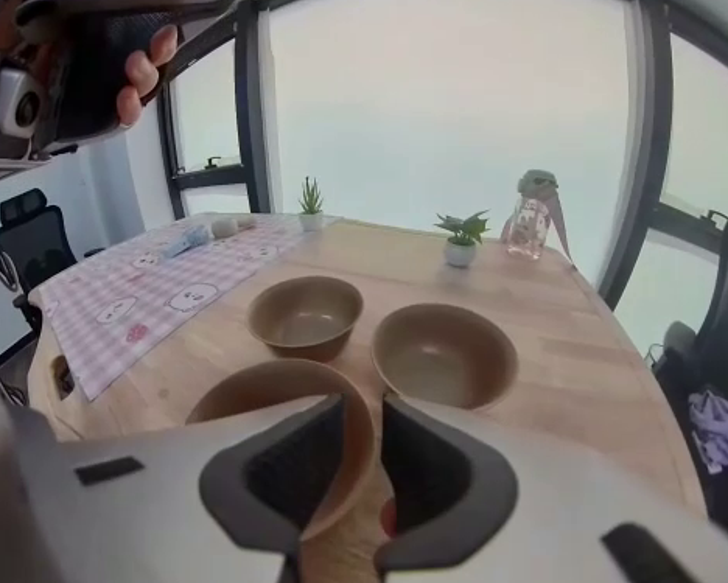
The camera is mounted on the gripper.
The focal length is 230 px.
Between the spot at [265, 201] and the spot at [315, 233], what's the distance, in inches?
30.0 inches
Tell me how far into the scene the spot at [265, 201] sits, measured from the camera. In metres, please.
1.139 metres
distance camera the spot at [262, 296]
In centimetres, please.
24.7 centimetres
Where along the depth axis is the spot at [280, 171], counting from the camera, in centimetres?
108.6 centimetres
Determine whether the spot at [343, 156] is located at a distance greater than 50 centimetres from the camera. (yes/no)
Yes
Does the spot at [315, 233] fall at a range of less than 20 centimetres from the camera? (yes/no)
No
